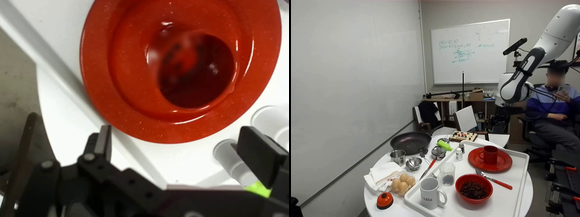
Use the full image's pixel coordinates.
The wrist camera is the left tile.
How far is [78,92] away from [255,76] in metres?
0.247

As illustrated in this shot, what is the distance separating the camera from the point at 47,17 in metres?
0.290

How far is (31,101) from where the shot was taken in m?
1.186

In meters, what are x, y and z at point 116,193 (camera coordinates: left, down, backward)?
(0.011, 0.033, -0.089)

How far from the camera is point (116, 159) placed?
408 millimetres

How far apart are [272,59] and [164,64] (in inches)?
5.57

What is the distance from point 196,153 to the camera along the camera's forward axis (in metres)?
0.411

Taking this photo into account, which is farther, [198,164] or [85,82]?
[198,164]

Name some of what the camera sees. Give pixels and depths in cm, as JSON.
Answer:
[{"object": "plate", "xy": [155, 130], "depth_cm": 36.0}, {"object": "cup", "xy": [215, 85], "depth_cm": 29.3}]

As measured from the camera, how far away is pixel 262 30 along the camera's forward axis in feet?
1.004

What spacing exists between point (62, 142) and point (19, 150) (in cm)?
68.5

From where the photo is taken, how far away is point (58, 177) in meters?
0.097

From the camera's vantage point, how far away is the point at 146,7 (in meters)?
0.288

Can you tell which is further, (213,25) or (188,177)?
(188,177)

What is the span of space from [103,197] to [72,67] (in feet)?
0.843

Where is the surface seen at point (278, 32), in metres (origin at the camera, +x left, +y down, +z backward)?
(-0.168, -0.095, -0.305)

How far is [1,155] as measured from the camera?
1.303 meters

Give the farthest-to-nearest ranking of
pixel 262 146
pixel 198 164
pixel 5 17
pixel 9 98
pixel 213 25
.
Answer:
pixel 9 98, pixel 198 164, pixel 213 25, pixel 5 17, pixel 262 146
